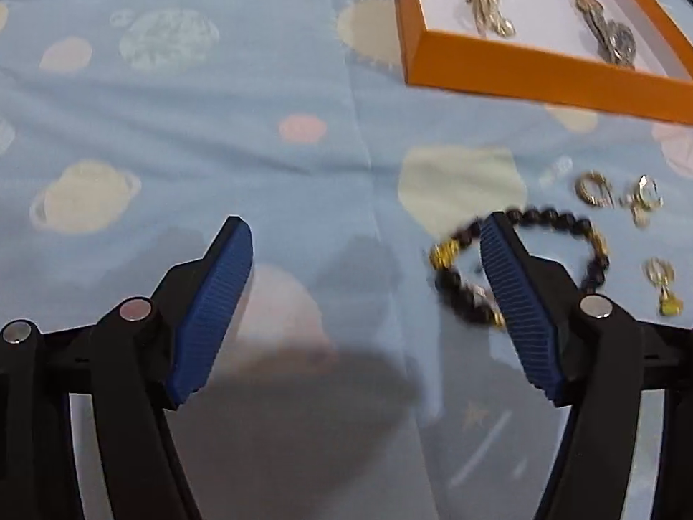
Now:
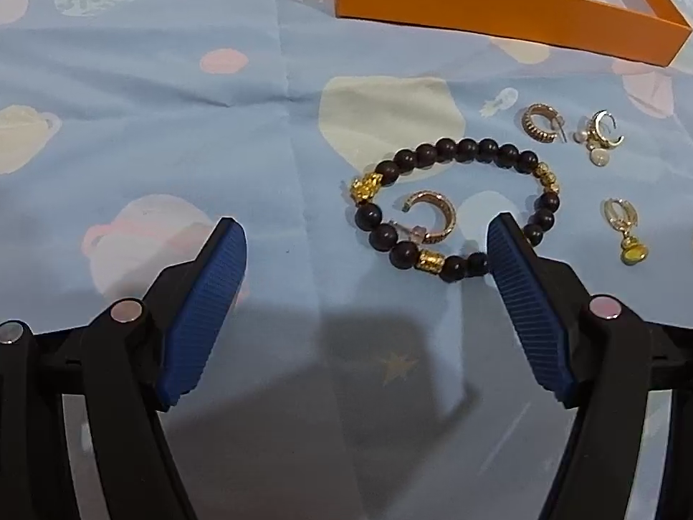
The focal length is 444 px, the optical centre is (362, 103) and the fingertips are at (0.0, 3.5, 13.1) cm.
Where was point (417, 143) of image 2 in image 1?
[488, 212]
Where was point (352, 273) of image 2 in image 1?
[435, 333]
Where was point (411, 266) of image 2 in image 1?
[488, 326]
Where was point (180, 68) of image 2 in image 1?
[259, 133]
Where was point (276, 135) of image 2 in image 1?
[359, 204]
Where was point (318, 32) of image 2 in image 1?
[390, 100]
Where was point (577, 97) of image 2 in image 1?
[622, 163]
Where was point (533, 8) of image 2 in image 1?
[584, 78]
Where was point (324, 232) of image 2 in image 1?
[408, 295]
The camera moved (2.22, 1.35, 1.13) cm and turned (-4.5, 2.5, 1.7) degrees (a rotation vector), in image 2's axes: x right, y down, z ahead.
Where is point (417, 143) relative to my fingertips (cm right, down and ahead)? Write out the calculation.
In image 1: (488, 212)
Lens distortion: too large to triangulate
Estimated depth ≈ 15.7 cm
Right of the camera = (x − centre x) × depth / focal length = (417 − 362) × 15.7 / 444 = 1.9 cm
Down from the camera = (y − centre y) × depth / focal length = (143 − 103) × 15.7 / 444 = 1.4 cm
From the fingertips = (right, down, depth) − fingertips = (1.9, 1.4, 15.7) − (0.0, 3.5, 13.1) = (1.9, -2.1, 2.6) cm
Would closing now pinch that exact spot? no
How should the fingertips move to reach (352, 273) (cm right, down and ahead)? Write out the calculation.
In image 1: (435, 333)
Lens distortion: too large to triangulate
Estimated depth ≈ 12.2 cm
Right of the camera ≈ -0.3 cm
Down from the camera ≈ 4.9 cm
From the fingertips = (right, down, depth) − fingertips = (-0.3, 4.9, 12.2) − (0.0, 3.5, 13.1) = (-0.3, 1.4, -0.9) cm
Would closing now pinch that exact spot? maybe
